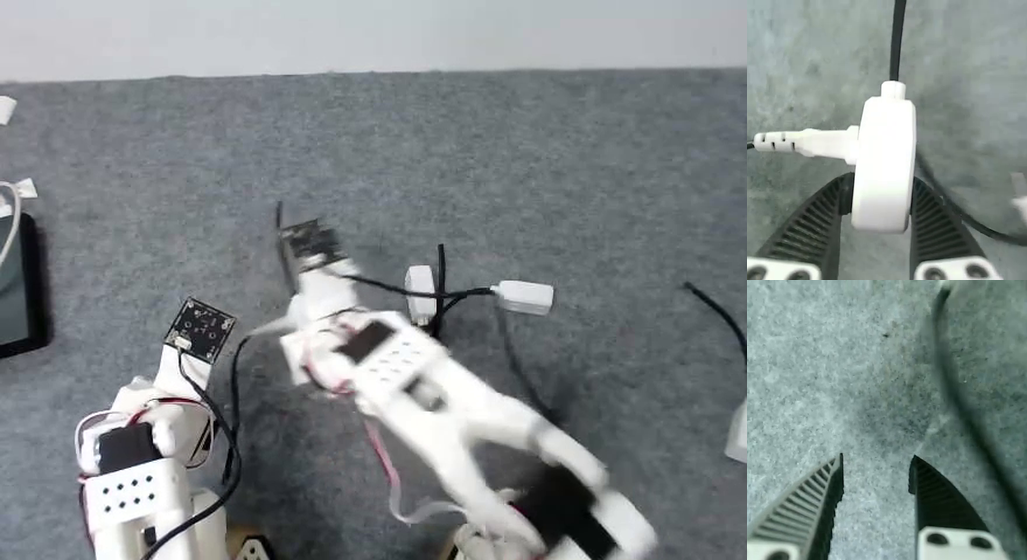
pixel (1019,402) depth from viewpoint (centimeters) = 13.5
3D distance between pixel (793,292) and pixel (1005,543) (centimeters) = 18.0
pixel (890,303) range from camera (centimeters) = 14.2
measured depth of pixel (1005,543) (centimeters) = 14.1
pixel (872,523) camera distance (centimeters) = 15.2
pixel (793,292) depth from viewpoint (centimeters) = 15.1
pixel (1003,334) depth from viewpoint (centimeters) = 13.4
